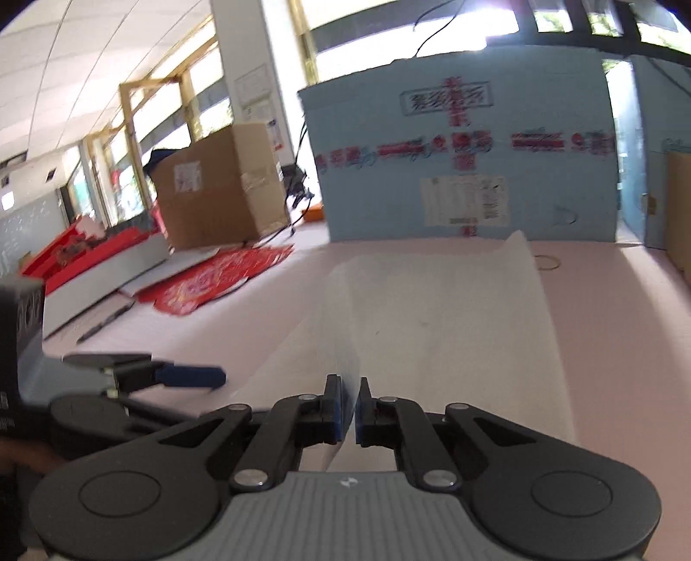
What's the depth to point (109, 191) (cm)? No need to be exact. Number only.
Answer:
348
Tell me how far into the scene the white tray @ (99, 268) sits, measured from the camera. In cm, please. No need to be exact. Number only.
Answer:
60
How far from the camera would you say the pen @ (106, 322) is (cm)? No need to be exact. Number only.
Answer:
46
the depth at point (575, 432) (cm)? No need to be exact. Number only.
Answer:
14
